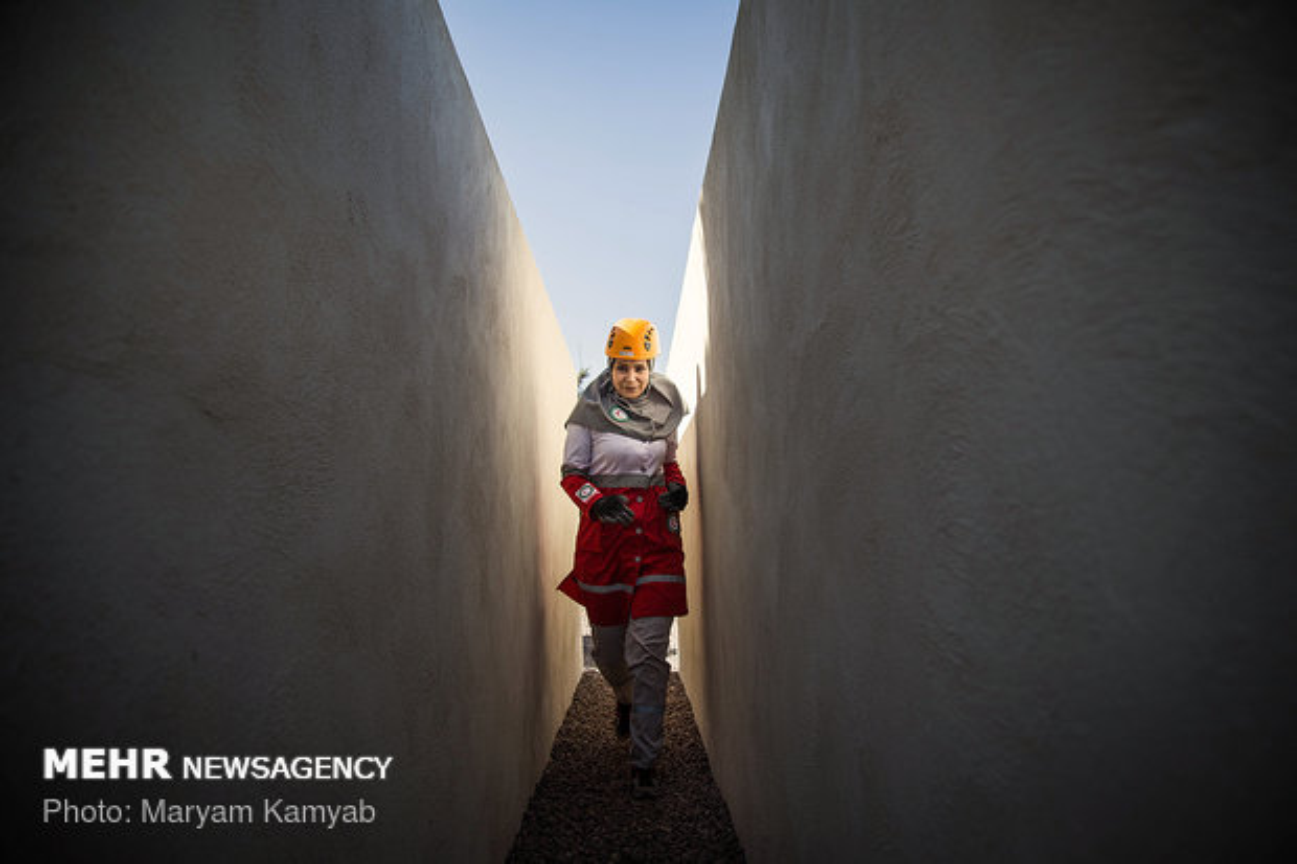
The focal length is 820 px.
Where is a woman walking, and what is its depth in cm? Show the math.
Pixel: (630, 532)
Endpoints: (622, 319), (639, 796)
Size in the image = √((639 - 622)² + (796 - 319)²) = 477 px
True size ≈ 173.4 cm
Depth = focal length × true size / size in the image = 820 × 173.4 / 477 = 298.1 cm
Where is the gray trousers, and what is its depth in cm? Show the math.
Pixel: (639, 678)
Endpoints: (630, 620), (649, 766)
Size in the image = √((649 - 630)² + (766 - 620)²) = 147 px
True size ≈ 50.2 cm
Depth = focal length × true size / size in the image = 820 × 50.2 / 147 = 280.0 cm
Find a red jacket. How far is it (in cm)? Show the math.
Pixel: (626, 555)
Endpoints: (626, 486), (626, 620)
Size in the image = 620 - 486 = 134 px
True size ≈ 48.0 cm
Depth = focal length × true size / size in the image = 820 × 48.0 / 134 = 293.7 cm
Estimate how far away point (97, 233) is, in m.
0.999
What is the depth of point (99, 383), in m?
0.994
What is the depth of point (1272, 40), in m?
0.873
